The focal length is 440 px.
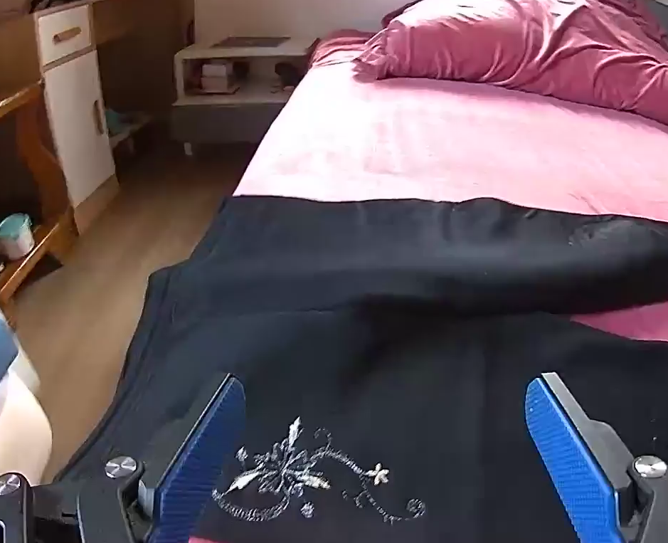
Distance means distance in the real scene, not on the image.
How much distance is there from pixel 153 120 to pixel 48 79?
843mm

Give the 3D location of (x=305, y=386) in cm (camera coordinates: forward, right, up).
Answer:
(31.0, -2.2, -8.3)

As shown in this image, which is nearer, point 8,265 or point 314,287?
point 314,287

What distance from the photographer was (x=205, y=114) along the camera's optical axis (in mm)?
1553

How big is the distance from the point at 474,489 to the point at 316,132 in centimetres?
62.1

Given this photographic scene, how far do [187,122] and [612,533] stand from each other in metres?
1.756

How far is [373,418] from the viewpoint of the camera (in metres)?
0.291

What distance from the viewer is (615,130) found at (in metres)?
0.821

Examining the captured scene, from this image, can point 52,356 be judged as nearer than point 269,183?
No

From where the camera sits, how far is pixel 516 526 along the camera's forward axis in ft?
0.736

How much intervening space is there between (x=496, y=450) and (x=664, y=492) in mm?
225

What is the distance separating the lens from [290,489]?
0.252m

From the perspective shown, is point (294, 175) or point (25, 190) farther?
point (25, 190)

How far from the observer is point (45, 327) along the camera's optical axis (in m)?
0.976

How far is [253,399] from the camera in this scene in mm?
304

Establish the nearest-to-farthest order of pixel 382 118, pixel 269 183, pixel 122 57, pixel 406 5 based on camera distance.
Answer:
1. pixel 269 183
2. pixel 382 118
3. pixel 406 5
4. pixel 122 57

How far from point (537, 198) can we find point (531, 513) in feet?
1.431

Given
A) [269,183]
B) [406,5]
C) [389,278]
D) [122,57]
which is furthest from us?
[122,57]

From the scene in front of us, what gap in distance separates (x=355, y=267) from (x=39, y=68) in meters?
1.200

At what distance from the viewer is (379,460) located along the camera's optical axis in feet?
0.877

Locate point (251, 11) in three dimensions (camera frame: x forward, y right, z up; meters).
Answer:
(1.586, -0.375, 1.081)

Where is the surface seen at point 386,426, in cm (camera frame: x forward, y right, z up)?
(28.6, 3.4, -10.6)

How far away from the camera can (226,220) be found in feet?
1.641
